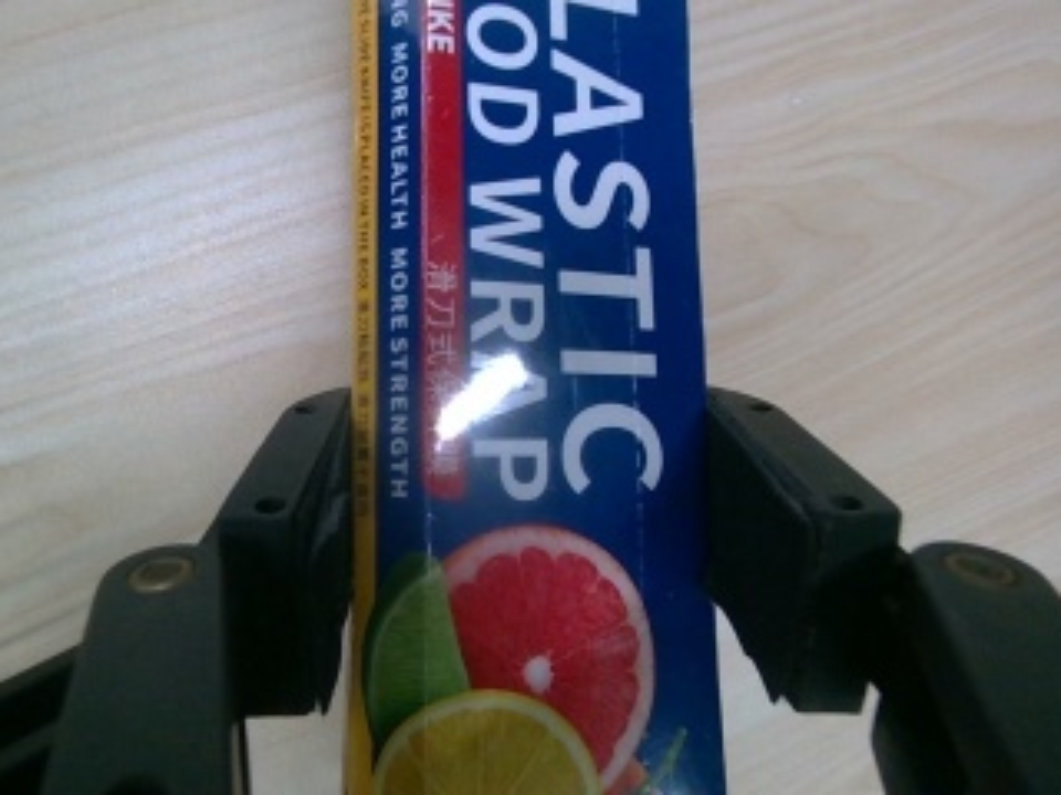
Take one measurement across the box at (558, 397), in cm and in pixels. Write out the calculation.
Actual span ≈ 4.6 cm
Edge pixels: (356, 397), (704, 397)
Span in pixels = 704 - 356 = 348 px
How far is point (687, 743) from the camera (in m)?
0.085
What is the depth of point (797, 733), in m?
0.222
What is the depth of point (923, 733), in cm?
6.5
